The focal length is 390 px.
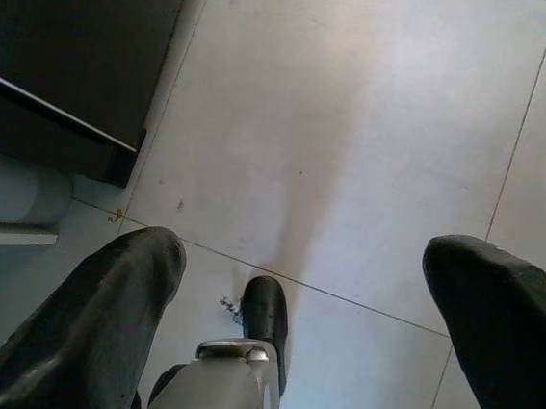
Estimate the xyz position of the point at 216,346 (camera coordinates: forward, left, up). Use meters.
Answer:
(0.324, 0.047, -0.120)

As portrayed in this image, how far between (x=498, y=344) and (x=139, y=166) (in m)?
0.66

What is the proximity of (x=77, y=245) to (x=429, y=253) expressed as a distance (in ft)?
2.27

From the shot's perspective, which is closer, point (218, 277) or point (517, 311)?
point (517, 311)

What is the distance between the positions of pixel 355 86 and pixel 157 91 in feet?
1.12

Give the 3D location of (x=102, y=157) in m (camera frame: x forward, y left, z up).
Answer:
(0.592, 0.262, 0.073)

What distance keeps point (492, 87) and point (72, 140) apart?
635mm

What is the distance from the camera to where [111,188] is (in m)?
0.67

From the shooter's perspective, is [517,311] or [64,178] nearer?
[517,311]

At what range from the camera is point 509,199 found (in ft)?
1.97

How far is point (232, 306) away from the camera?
2.089 feet

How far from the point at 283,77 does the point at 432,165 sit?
0.28 metres

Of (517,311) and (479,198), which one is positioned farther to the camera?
(479,198)

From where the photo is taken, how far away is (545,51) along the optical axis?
0.61m

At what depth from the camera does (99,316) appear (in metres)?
0.06

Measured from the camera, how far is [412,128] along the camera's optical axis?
2.044ft

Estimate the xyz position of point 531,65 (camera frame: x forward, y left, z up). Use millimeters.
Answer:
(612, -408, 219)

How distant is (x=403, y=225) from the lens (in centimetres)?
61.4

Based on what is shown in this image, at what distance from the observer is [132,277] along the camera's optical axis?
0.248 ft

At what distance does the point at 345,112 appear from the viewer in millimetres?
635
